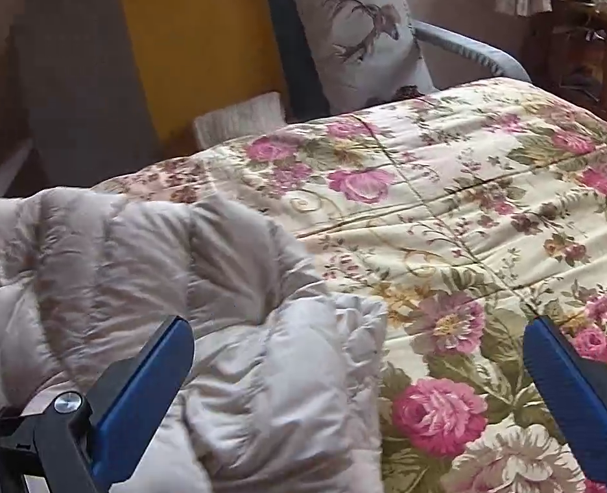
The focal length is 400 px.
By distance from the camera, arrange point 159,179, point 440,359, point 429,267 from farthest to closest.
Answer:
point 159,179, point 429,267, point 440,359

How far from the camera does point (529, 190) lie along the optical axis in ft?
1.288

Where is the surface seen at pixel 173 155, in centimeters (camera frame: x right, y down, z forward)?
(-36.7, -24.7, 105.5)

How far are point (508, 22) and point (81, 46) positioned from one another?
5.440 feet

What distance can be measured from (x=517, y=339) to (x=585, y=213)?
0.620 ft

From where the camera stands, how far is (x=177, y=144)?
1.047m

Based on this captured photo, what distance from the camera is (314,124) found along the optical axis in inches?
22.16

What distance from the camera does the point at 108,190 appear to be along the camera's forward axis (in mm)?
513

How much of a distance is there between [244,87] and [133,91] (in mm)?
312

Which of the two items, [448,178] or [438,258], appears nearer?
[438,258]

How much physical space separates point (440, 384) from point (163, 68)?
1.013 meters

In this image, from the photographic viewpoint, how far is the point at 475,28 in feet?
4.487

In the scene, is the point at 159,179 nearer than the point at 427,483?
No

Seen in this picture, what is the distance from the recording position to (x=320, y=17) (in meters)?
0.904

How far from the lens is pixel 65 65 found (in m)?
0.886

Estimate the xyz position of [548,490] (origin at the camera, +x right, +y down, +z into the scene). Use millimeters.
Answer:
(142, 156, 178)

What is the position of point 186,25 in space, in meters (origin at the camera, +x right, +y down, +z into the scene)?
(-0.329, -0.574, 0.914)

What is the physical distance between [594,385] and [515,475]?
0.181m

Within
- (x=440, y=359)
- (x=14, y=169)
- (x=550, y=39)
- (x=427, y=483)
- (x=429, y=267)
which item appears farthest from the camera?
(x=550, y=39)

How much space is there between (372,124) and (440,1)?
1.164 meters

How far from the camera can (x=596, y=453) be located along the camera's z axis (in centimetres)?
5.9

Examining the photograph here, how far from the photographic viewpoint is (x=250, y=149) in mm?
530
